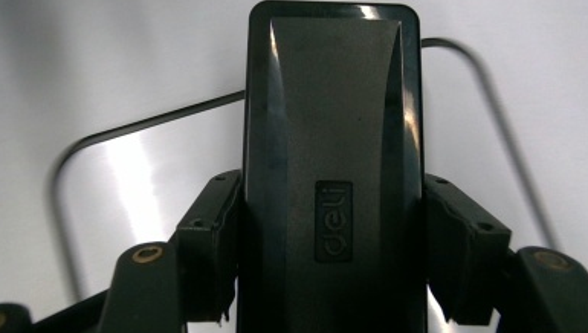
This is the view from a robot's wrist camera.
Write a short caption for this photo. Black deli-branded object between gripper fingers
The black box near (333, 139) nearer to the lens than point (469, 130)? yes
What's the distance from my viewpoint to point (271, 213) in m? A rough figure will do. 0.08
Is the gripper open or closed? The gripper is partly open, with its fingers closed around an object.
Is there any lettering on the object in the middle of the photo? Yes, there is lettering on it.
